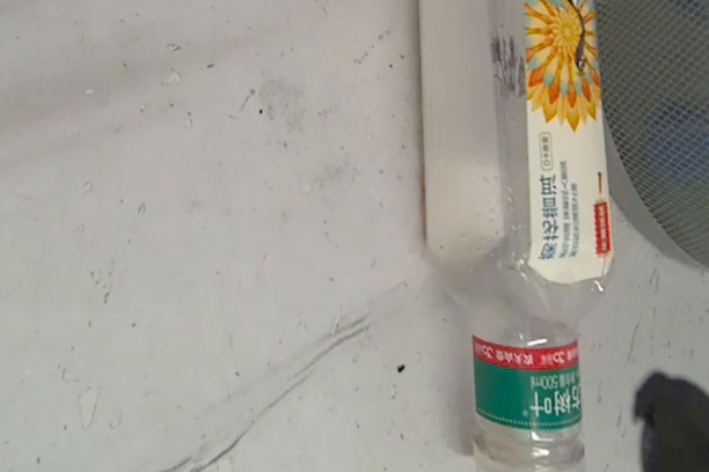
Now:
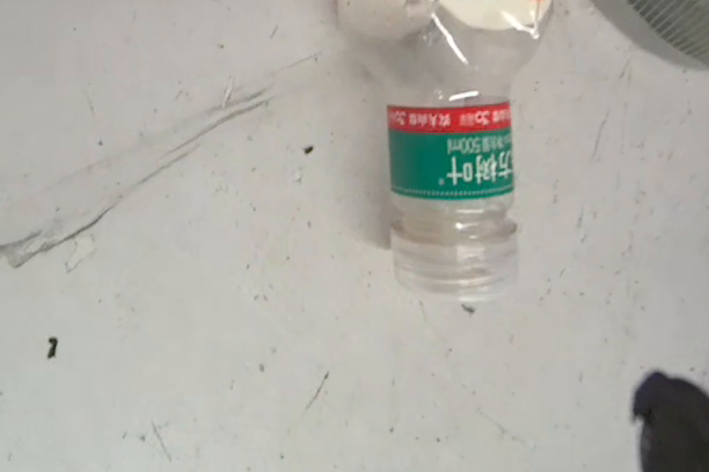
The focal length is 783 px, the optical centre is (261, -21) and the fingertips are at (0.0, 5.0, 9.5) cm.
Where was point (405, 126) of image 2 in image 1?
[492, 359]
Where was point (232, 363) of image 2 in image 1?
out of view
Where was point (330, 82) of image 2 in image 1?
[418, 305]
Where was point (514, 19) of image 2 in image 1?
[585, 273]
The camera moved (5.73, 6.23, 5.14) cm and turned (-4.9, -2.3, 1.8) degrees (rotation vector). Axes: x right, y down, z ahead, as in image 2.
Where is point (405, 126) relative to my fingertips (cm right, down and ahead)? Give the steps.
Match in image 1: (492, 359)
Lens distortion: small, but non-square pixels can throw off triangulation
Depth by eye ~ 25.0 cm
Right of the camera ~ 4.6 cm
Down from the camera ~ 4.4 cm
Offset = (right, down, depth) - fingertips = (4.6, 4.4, 25.0) - (0.0, 5.0, 9.5) = (4.6, -0.6, 15.5) cm
Is that point where the fingertips would close? no
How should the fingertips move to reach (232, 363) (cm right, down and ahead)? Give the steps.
Match in image 1: out of view, so can't triangulate
Depth by eye ~ 25.3 cm
Right of the camera ~ -1.0 cm
Down from the camera ~ 11.7 cm
Offset = (right, down, depth) - fingertips = (-1.0, 11.7, 25.3) - (0.0, 5.0, 9.5) = (-1.0, 6.7, 15.8) cm
Is that point where the fingertips would close? no
